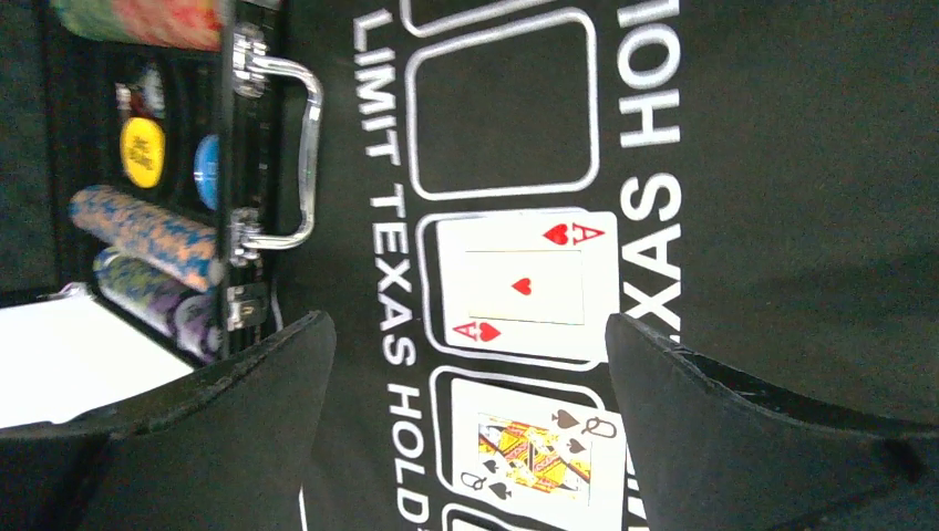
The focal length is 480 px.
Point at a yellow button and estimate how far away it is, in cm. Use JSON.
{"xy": [142, 135], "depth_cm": 34.2}
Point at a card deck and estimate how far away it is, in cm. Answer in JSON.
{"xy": [529, 264], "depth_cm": 21.5}
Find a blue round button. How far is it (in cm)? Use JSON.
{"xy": [204, 183], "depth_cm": 30.3}
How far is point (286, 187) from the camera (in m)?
0.284
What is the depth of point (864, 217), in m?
0.151
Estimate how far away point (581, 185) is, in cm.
19.8
